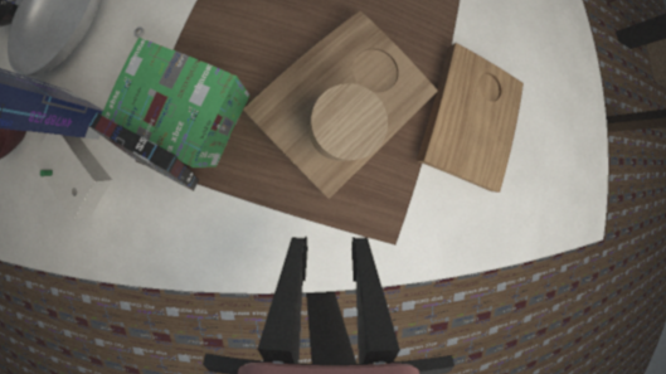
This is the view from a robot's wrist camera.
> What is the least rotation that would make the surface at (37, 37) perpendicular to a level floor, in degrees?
63
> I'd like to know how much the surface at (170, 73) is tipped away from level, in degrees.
0
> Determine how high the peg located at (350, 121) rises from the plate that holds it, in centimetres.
5
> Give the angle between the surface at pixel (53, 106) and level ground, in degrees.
89
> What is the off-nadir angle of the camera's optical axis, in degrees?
8
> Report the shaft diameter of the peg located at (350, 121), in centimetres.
5
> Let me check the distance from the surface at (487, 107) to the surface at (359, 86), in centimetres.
14
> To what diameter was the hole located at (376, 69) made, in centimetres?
4
